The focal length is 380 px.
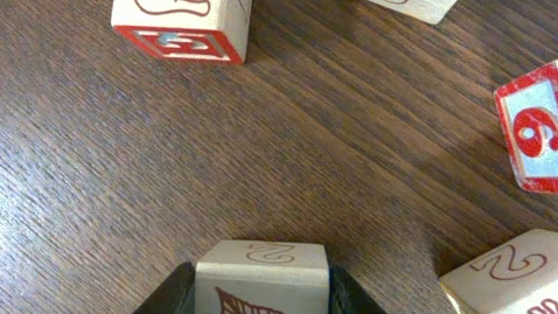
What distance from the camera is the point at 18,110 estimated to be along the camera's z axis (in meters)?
0.127

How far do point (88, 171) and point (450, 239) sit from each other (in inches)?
4.59

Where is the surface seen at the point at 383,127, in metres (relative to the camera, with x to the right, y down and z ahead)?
(0.032, -0.009, 0.117)

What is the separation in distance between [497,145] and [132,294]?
12.2 centimetres

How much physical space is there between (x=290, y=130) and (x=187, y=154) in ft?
0.112

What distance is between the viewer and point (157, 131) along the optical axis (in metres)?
0.123

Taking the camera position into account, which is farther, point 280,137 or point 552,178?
point 280,137

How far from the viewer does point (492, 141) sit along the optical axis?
0.375 ft

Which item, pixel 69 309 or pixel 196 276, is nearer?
pixel 196 276

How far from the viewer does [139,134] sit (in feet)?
0.405

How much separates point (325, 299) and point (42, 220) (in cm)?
9.9

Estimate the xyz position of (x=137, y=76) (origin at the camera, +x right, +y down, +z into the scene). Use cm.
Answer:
(-4.8, -2.7, 12.4)

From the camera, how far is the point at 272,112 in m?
0.120

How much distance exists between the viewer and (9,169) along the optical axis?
0.126 m

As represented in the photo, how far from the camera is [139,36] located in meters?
0.102

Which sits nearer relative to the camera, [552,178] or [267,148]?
[552,178]

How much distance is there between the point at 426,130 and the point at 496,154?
0.021m

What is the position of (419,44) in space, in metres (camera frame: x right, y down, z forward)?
(0.043, -0.035, 0.118)

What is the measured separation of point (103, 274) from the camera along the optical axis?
122 millimetres

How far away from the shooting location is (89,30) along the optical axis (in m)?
0.127

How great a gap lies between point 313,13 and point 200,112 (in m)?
0.048
